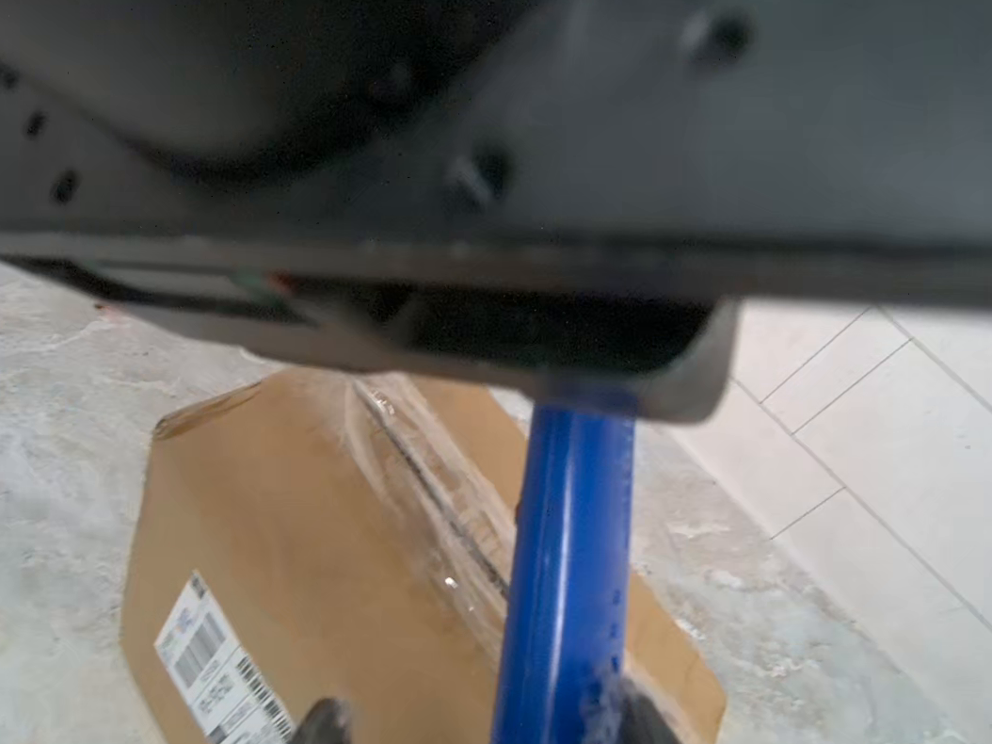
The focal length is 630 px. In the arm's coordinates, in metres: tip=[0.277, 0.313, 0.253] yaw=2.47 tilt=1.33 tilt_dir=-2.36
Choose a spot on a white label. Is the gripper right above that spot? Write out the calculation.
White label: at (225, 673)
Spot straight below the gripper: (460, 737)
Offset right in the picture ≈ -0.024 m
Offset up in the picture ≈ 0.059 m
Picture right, in the arm's axes = (cos(yaw), sin(yaw)) = (cos(2.47), sin(2.47)) = (-0.783, 0.622)
Picture up, in the arm's axes = (-sin(yaw), cos(yaw)) = (-0.622, -0.783)
Move = offset right × picture right + offset up × picture up = -0.024 × (-0.783, 0.622) + 0.059 × (-0.622, -0.783) = (-0.018, -0.061) m
New position = tip + move = (0.277, 0.313) + (-0.018, -0.061) = (0.259, 0.252) m
Length of the move = √((-0.018)² + (-0.061)²) = 0.064 m
Lined up (within 0.02 m)? 0.064 ≥ 0.02, so no
